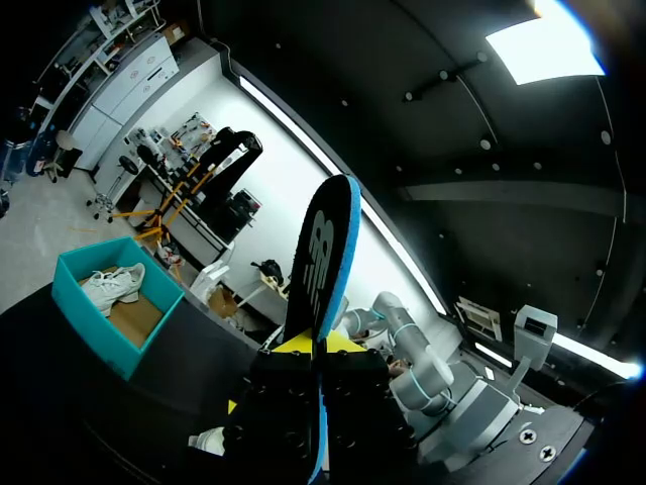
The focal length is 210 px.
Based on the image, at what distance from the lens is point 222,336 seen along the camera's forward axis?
0.826 meters

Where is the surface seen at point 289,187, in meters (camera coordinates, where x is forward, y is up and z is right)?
(3.096, 0.906, -0.482)

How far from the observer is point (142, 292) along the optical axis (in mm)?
556

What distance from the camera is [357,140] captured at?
288.6 centimetres

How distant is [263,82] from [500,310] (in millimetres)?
5222

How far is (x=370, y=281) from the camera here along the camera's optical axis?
3.725m

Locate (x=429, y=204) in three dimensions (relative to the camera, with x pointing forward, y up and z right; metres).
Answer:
(3.181, 0.718, 1.800)

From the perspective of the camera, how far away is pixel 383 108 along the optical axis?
88.01 inches

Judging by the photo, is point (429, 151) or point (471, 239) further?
point (471, 239)

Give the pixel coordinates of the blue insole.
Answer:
[321,264]

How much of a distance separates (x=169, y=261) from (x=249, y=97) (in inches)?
109.65

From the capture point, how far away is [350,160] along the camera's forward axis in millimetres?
2917

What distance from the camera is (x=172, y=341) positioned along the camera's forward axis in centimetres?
53.2

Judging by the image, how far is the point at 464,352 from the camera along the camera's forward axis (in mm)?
4173

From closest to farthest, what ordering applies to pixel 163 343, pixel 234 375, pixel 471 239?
pixel 163 343, pixel 234 375, pixel 471 239

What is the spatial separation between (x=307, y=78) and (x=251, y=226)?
8.066ft

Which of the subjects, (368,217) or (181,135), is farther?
(368,217)

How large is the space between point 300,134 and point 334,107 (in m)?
0.702
